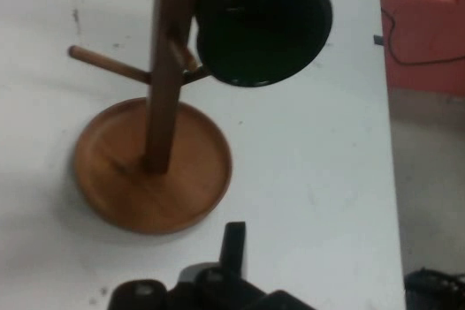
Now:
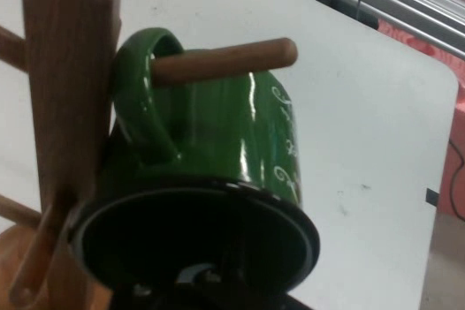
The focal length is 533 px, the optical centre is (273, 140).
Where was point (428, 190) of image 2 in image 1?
[374, 36]
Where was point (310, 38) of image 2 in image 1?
out of view
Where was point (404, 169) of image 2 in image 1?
[353, 25]
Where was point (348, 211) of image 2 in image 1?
[322, 63]
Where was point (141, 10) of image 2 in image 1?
out of view
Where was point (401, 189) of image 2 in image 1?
[355, 40]
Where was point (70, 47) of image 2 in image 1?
out of view
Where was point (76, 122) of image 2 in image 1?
out of view
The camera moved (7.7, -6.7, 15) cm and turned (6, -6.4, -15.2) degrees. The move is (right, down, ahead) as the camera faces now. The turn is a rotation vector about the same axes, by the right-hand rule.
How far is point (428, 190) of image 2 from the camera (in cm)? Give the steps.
In image 1: (374, 36)
Lens distortion: small
With the camera's turn undone = (374, 36) rotated by (-6, 6.4, 15.2) degrees = (452, 129)
Shift in y = 129 - 190 = -61 px
Pixels from centre = 129 - 140 = -11 px
Depth = (focal length * move down - pixels from centre * move ahead) / shift = (533 * (-6.7) - (-11) * 15) / (-61) = (-3571.1 - (-165)) / (-61) = -3406.1 / (-61) = 55.8 cm
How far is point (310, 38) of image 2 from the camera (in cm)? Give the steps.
In image 1: out of view, so can't triangulate
Depth by eye ~ 64.4 cm
